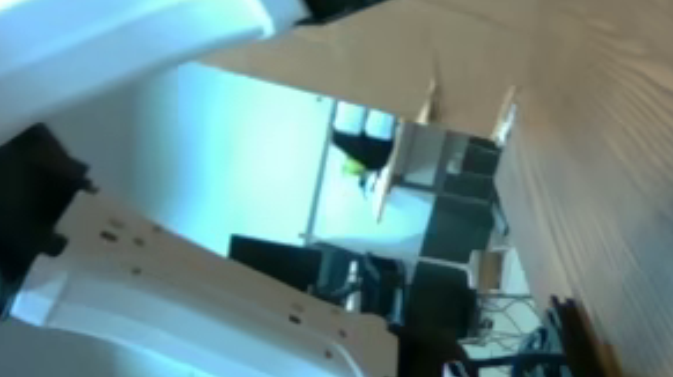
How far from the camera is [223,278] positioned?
16.93 inches

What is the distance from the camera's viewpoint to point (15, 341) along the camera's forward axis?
4203mm

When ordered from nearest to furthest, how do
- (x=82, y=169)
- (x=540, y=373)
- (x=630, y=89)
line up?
(x=82, y=169), (x=540, y=373), (x=630, y=89)

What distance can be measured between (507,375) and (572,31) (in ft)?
1.39

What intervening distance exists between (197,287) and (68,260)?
2.55 inches

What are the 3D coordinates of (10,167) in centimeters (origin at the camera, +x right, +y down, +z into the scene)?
(-15.3, -0.9, 39.1)

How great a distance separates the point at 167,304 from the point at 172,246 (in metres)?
0.03

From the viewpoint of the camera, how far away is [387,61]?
101.8 cm

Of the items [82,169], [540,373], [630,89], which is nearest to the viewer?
[82,169]

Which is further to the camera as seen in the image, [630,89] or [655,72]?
[630,89]

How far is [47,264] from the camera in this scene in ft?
1.29

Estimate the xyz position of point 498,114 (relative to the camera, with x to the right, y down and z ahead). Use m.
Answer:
(0.226, -0.103, 1.029)

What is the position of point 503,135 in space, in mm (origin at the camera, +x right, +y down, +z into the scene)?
(231, -73, 1020)

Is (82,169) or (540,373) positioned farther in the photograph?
(540,373)

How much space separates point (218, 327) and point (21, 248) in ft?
0.34

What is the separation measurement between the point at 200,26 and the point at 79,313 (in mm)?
176

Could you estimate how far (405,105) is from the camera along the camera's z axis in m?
1.04

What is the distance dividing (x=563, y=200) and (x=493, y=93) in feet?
1.17

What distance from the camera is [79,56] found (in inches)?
13.02

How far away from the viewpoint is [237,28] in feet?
1.02

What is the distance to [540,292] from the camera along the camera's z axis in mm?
703

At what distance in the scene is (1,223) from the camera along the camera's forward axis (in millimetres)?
379
